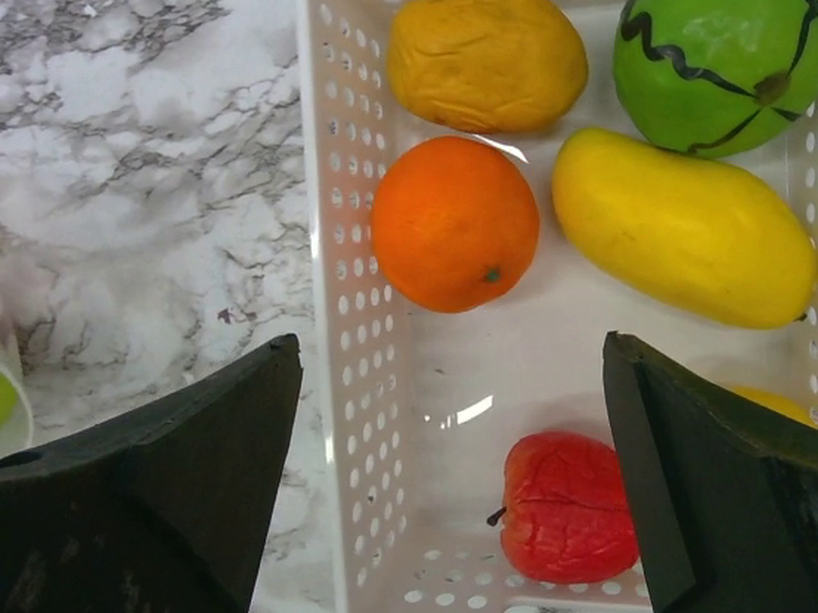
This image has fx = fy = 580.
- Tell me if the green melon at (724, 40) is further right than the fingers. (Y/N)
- Y
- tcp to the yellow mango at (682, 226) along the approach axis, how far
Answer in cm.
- 7.7 centimetres
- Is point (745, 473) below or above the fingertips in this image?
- below
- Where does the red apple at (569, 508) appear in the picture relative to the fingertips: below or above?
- below
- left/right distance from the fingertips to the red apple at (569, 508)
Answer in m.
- 0.044 metres right
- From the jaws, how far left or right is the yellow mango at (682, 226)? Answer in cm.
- 8.6 centimetres right
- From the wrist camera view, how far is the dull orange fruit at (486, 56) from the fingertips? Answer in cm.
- 13.3 centimetres
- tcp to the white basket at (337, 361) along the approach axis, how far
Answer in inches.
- 1.7 inches
